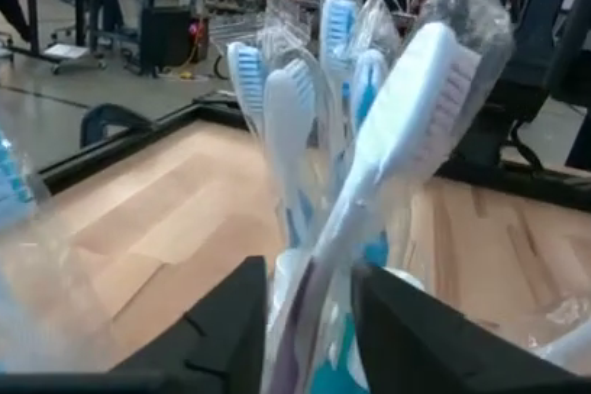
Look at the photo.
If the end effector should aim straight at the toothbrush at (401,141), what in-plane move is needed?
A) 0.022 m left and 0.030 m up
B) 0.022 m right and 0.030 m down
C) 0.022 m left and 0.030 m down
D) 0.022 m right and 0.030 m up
D) 0.022 m right and 0.030 m up
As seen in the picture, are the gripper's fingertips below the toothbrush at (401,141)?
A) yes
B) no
A) yes
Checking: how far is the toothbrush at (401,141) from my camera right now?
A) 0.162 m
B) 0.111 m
B) 0.111 m
